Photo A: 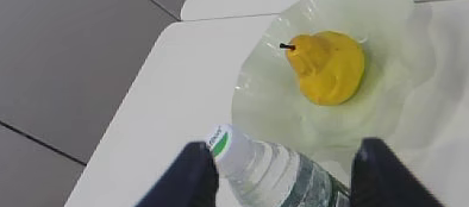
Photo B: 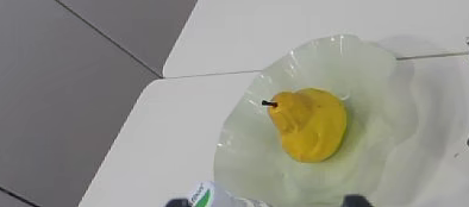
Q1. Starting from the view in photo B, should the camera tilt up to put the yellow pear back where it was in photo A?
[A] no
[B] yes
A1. [A] no

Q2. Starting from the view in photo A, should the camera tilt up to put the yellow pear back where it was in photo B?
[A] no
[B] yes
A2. [B] yes

